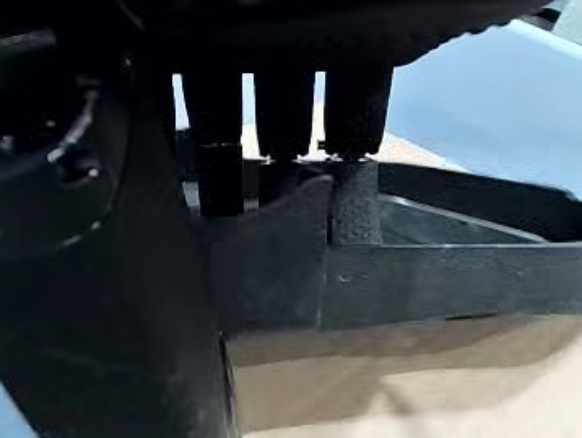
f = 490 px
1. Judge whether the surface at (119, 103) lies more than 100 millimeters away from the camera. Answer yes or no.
no
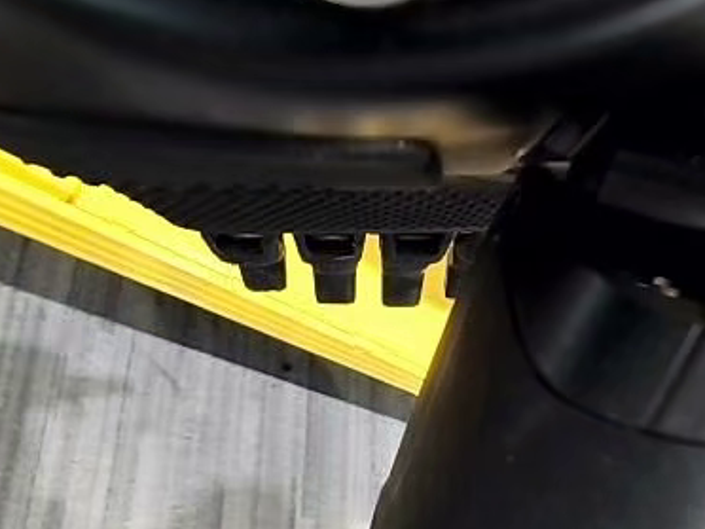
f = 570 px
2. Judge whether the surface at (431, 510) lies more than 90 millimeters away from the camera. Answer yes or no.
no
